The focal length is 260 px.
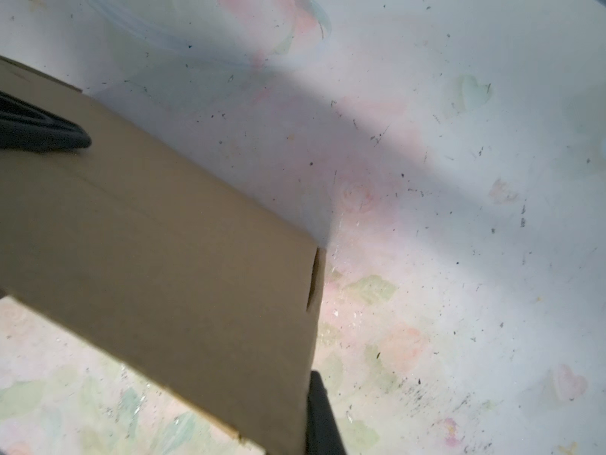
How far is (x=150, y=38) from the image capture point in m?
0.276

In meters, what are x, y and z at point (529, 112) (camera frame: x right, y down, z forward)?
(0.241, -0.115, 0.280)

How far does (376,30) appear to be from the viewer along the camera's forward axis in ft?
0.924

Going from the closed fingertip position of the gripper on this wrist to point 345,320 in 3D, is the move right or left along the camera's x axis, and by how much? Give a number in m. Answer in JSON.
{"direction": "right", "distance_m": 0.046}

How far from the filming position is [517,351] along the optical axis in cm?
26.4

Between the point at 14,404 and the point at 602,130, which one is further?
the point at 602,130

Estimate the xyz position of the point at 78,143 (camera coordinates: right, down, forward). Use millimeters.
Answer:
(-104, -36, 119)

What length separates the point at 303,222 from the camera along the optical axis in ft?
0.876

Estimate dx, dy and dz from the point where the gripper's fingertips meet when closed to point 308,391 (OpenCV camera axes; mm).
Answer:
(3, -6, -13)

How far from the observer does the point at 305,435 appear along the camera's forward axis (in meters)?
0.065

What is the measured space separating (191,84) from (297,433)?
305 millimetres

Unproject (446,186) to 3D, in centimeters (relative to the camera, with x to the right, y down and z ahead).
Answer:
(15.1, -3.9, 27.3)

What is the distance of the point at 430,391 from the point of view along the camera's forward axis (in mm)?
259

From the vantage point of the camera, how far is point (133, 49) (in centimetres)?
27.5

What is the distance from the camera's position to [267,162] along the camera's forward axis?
0.886ft

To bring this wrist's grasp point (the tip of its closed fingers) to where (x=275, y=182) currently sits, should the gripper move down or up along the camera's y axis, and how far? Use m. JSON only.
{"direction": "up", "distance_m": 0.097}

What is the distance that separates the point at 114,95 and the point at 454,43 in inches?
14.28

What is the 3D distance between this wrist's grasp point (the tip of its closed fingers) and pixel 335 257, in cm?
17.8

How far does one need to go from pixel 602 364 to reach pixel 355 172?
32.1 cm

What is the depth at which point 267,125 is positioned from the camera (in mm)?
273

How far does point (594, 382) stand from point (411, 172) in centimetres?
28.1

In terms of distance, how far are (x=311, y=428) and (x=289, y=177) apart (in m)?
0.226

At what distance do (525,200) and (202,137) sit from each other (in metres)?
0.346
